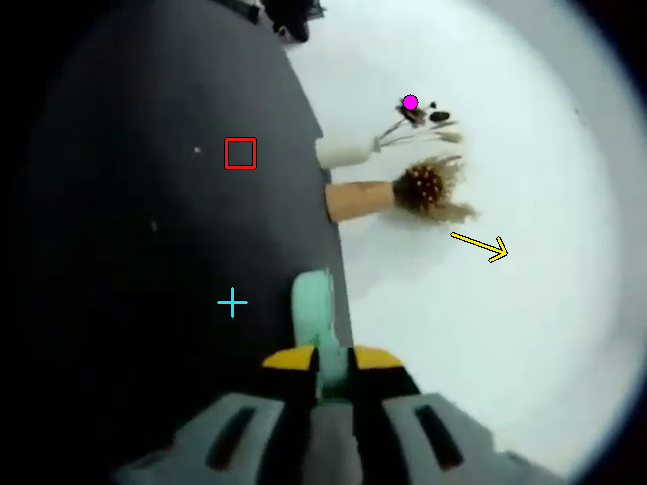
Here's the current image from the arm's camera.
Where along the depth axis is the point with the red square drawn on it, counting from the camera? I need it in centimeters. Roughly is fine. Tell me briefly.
The depth is 13 cm.
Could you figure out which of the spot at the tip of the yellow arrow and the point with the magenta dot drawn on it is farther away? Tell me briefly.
The spot at the tip of the yellow arrow is farther.
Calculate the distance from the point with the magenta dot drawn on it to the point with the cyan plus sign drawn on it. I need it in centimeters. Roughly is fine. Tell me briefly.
Around 45 cm.
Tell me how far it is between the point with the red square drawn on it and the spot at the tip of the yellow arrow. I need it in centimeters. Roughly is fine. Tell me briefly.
Looks like 69 cm.
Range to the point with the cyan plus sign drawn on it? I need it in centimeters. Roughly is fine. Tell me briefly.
That's 10 cm.
